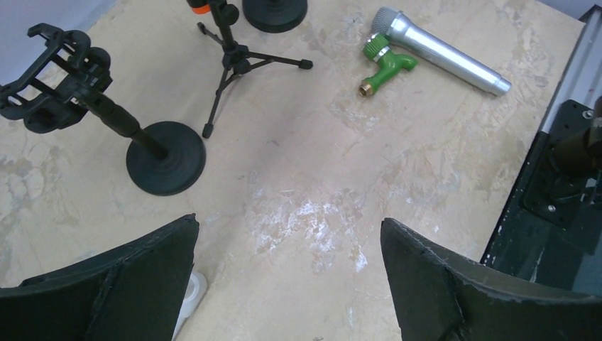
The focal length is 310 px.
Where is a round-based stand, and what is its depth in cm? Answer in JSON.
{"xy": [164, 177], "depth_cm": 42.0}
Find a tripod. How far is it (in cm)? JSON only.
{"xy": [237, 64], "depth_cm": 41.9}
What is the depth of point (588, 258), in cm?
41.5
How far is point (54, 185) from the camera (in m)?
0.428
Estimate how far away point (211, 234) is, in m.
0.416
